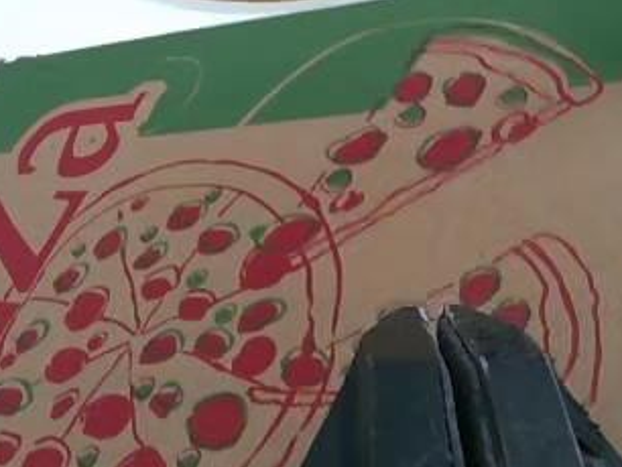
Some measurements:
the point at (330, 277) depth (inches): 5
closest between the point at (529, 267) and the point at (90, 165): point at (529, 267)
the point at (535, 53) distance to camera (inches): 6
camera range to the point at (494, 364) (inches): 3
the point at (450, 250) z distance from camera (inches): 5
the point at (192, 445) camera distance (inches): 5
